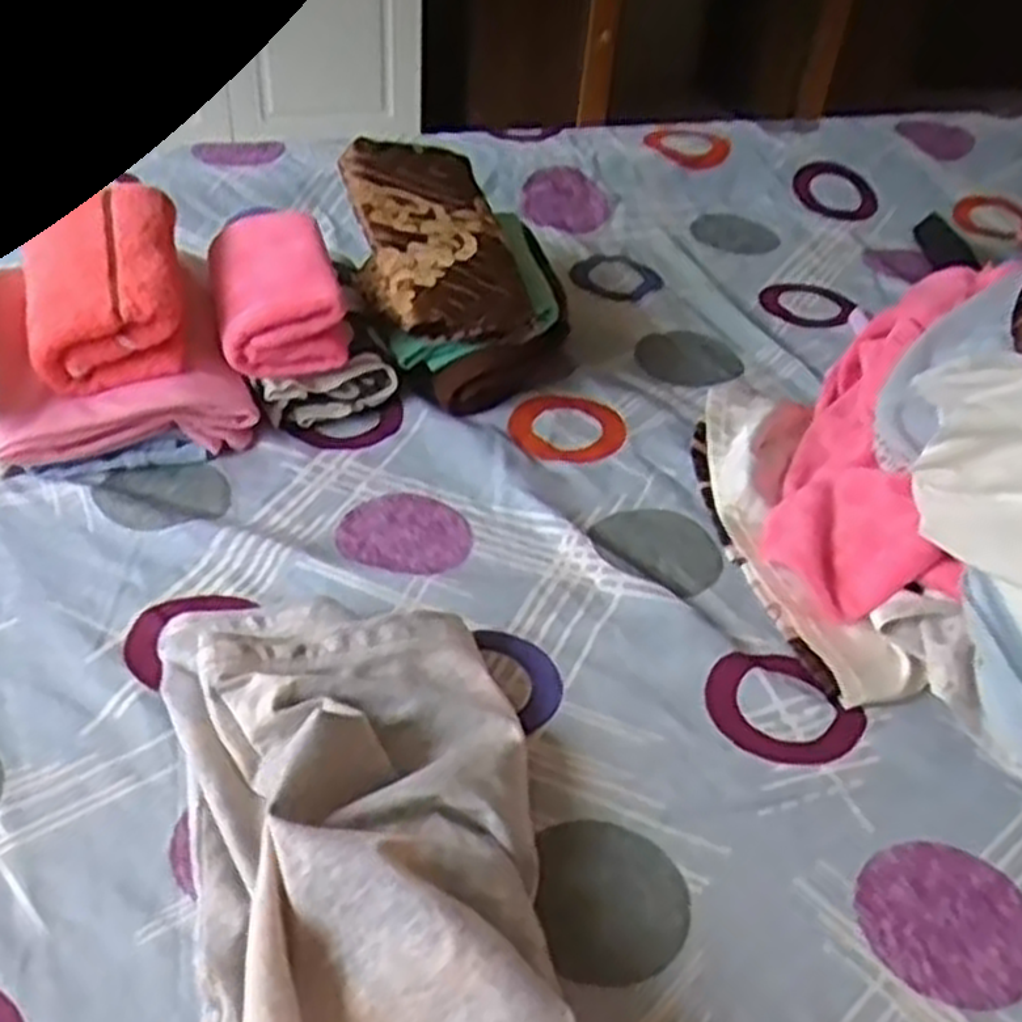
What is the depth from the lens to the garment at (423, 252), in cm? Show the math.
Edge pixels: (432, 146), (432, 339)
Real size across the view ≈ 16.2 cm
Size in pixels = 339 - 146 = 193 px
Focal length ≈ 1030 px
Depth = focal length × real size / size in pixels = 1030 × 16.2 / 193 = 86.5 cm
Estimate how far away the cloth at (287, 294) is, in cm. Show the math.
Edge pixels: (279, 210), (279, 377)
Real size across the view ≈ 13.5 cm
Size in pixels = 377 - 210 = 167 px
Depth = focal length × real size / size in pixels = 1030 × 13.5 / 167 = 83.3 cm
